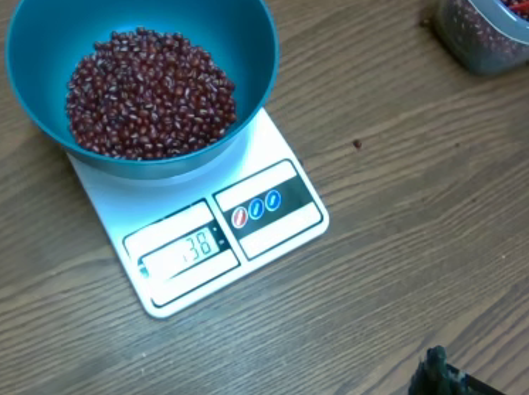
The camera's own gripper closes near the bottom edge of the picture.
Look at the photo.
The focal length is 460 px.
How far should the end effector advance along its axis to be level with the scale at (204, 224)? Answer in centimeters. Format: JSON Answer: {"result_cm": 22.6}
